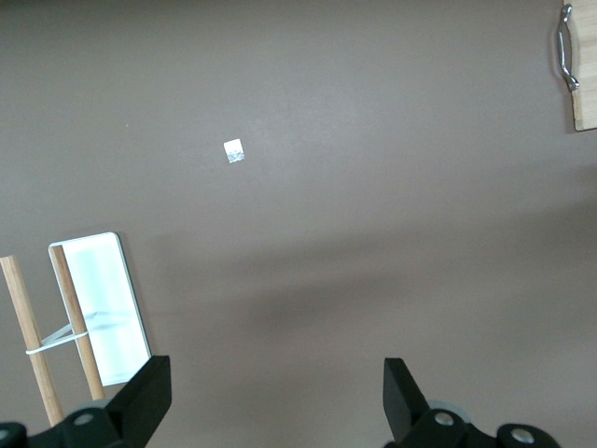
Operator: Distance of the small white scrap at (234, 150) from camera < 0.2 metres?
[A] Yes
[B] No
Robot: [B]
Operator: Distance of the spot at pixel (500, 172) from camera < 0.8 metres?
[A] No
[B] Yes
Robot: [B]
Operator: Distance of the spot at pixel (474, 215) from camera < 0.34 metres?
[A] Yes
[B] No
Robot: [B]
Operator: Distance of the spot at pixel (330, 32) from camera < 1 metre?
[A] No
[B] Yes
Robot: [B]
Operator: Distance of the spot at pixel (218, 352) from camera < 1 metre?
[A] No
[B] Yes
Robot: [B]
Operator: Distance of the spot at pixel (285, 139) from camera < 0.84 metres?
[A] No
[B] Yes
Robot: [B]
